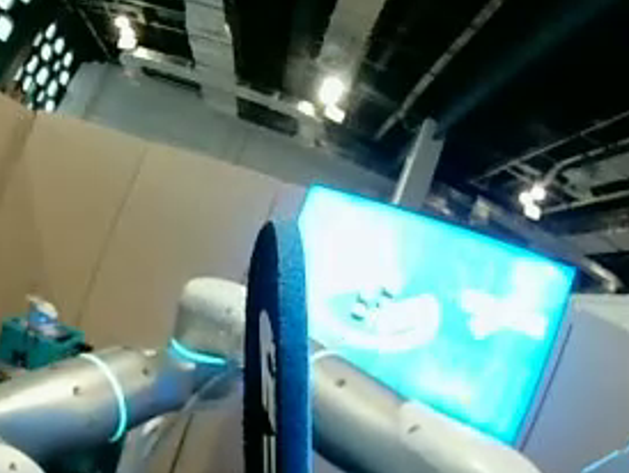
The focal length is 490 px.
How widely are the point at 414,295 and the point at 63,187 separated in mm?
1996

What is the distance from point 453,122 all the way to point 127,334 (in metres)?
5.901

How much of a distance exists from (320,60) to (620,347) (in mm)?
6008

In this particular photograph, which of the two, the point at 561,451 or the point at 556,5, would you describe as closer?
the point at 561,451

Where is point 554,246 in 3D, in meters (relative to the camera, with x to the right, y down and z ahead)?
(4.399, 0.061, 8.176)

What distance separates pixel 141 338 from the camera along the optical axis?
229.0 centimetres

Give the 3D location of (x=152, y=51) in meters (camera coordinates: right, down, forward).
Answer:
(-2.873, -3.456, 8.081)

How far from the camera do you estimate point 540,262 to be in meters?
1.516

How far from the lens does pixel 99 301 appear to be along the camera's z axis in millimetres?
2336

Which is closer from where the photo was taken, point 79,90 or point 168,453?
point 168,453

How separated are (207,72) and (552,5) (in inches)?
224.16

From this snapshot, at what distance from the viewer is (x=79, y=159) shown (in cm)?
250.1

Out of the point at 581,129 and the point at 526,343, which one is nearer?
the point at 526,343

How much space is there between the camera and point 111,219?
7.951ft

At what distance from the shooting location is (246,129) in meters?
8.480

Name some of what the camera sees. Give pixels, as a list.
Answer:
- insole [290, 421]

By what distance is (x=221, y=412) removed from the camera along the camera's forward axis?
2.182 metres

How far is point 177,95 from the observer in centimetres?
842.5
